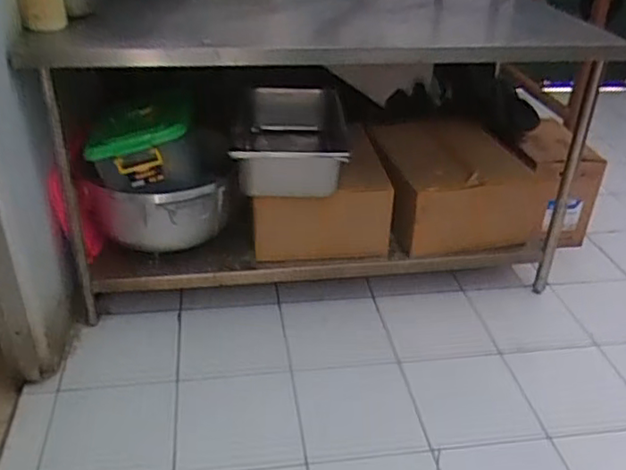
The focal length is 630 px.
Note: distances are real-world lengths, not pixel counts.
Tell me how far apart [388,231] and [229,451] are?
86.1cm

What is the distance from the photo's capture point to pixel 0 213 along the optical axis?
1610 millimetres

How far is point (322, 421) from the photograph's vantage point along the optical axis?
159.3 cm

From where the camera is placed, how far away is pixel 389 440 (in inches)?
59.95

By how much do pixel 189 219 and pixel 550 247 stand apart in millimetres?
1135

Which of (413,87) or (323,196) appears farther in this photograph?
(413,87)

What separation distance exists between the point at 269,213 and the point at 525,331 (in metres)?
0.838

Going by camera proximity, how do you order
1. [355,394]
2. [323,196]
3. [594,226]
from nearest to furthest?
[355,394], [323,196], [594,226]

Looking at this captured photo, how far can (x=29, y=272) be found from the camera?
1.730 meters

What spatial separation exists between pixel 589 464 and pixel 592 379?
10.78 inches

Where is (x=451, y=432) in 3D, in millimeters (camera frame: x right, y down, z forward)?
(343, 490, 1556)

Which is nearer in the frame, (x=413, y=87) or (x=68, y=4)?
(x=68, y=4)

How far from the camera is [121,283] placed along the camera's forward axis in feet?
5.881

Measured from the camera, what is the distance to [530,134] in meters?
2.145

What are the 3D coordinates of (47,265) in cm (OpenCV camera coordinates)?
(-73.9, 8.6, 175.2)

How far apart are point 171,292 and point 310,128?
0.683 metres

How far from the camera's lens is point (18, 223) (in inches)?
65.30

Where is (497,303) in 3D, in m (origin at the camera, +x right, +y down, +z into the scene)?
(0.575, 0.213, 1.949)

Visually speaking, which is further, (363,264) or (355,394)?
(363,264)

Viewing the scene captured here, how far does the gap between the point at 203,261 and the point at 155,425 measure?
550 millimetres

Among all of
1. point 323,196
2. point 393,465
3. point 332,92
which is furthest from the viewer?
point 332,92

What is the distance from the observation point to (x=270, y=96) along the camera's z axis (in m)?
1.969

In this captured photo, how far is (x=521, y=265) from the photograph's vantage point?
1975mm
